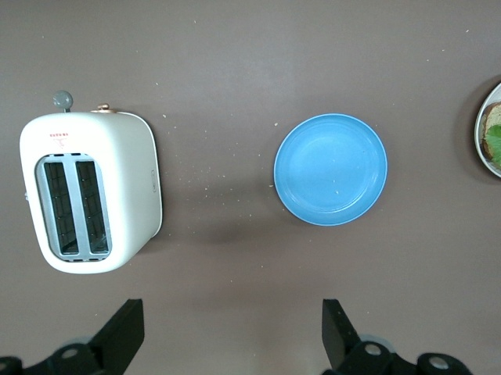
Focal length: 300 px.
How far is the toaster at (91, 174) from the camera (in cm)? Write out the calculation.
Physical span ≈ 21.6 cm
Edge pixels: (82, 112), (105, 271)
Span in the image = √((105 − 82)² + (271 − 112)²) = 161 px
Depth = focal length × physical span ÷ span in the image = 300 × 21.6 ÷ 161 = 40.2 cm
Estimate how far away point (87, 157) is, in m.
0.39
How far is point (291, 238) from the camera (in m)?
0.58
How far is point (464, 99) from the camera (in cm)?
52.5
